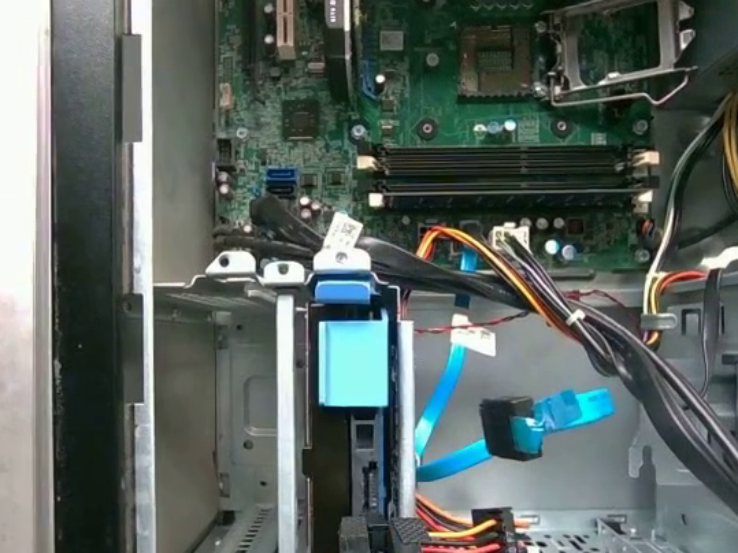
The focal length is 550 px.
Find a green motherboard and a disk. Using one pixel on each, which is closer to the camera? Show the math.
Green motherboard: pixel (496, 95), depth: about 30.0 cm
Disk: pixel (353, 360), depth: about 16.5 cm
Depths: 16.5 < 30.0
Answer: disk
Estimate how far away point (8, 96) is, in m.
0.34
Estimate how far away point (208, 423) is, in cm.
29.9
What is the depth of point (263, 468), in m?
0.32
